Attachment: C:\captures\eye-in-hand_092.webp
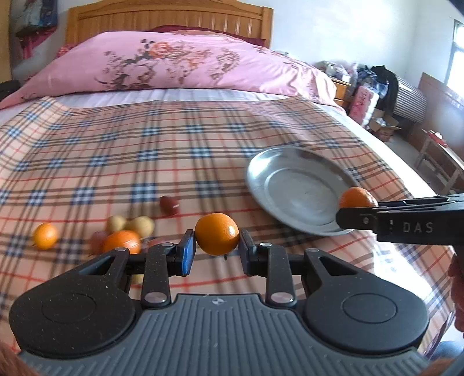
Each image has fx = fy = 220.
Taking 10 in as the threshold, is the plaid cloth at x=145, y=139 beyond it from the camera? Yes
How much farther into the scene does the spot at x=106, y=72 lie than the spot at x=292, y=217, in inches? Around 14.1 in
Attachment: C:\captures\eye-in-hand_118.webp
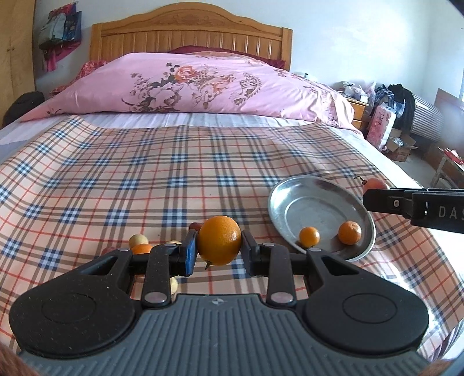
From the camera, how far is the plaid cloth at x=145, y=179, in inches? Around 17.0 in
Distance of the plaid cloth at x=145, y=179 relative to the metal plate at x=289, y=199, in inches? Around 11.6 in
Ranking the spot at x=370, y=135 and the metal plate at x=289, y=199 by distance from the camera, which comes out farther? The spot at x=370, y=135
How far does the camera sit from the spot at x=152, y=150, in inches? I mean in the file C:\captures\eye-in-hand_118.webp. Around 20.8 in
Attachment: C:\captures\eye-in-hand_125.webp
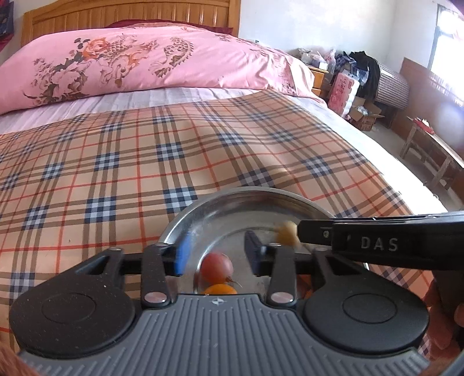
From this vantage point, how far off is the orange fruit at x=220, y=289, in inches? Around 6.1 in
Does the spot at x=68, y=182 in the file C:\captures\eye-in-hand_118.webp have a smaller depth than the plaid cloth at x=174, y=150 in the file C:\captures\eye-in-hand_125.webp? No
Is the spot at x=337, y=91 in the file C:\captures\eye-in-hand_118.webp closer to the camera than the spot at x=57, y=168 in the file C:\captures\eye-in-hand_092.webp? No
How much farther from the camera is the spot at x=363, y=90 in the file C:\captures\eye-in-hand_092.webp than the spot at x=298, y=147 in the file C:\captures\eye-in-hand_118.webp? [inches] 51.4 in
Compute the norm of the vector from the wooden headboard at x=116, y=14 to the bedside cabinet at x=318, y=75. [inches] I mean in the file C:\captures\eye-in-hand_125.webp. Around 75.3 in
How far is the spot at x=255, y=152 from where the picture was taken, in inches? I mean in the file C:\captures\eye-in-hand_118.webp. Around 21.2 in
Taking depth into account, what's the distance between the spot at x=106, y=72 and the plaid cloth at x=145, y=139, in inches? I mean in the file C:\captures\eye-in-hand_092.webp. Around 19.1 in
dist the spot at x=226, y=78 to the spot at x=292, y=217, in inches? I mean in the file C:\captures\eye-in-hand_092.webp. Around 27.5 in
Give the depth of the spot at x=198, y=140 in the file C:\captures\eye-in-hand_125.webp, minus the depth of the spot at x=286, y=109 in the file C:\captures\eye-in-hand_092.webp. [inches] -11.8 in
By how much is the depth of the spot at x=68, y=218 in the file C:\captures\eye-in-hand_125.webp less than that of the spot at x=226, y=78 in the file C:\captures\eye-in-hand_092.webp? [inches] 23.5 in
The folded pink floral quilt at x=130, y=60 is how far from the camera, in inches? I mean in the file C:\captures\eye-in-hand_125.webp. Around 21.8 in
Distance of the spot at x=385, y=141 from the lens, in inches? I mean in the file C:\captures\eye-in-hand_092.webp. Around 78.8 in
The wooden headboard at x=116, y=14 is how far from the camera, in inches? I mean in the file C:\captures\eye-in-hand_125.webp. Around 45.8 in
